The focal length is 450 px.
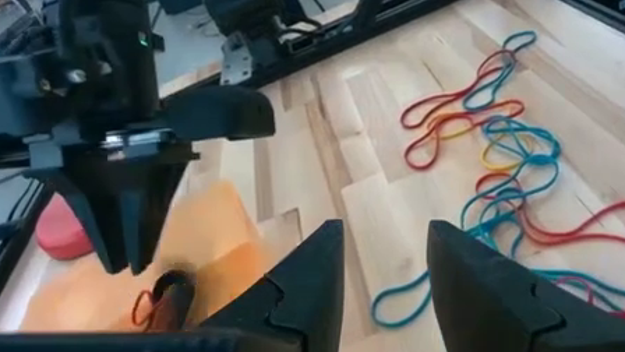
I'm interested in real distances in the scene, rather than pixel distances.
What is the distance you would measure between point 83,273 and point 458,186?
35.0 centimetres

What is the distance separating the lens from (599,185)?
0.312 m

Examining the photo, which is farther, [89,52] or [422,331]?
[422,331]

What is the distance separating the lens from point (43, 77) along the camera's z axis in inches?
7.87

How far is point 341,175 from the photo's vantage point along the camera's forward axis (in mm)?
442

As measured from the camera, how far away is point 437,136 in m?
0.424

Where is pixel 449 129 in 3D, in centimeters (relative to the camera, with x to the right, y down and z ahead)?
(13.2, -4.5, 42.3)

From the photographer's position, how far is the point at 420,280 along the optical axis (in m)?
0.320

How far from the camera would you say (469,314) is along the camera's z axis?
0.078 meters

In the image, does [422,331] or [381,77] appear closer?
[422,331]

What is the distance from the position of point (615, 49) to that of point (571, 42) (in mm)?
46

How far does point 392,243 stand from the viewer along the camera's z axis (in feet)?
1.166

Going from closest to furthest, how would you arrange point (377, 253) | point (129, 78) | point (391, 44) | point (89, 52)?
point (89, 52) < point (129, 78) < point (377, 253) < point (391, 44)

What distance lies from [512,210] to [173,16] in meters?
3.871

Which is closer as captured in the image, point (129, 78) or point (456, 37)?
point (129, 78)

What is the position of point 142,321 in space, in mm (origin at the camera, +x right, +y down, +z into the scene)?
(-141, 122, 394)

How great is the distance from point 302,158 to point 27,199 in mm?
412

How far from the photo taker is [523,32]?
0.488 meters

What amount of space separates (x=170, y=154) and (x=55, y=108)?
0.061 meters

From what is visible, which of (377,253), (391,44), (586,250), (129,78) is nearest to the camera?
(129,78)

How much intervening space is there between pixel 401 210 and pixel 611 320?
0.319 meters

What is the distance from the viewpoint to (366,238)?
0.370 meters

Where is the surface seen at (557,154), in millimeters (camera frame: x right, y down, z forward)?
(196, -17, 346)
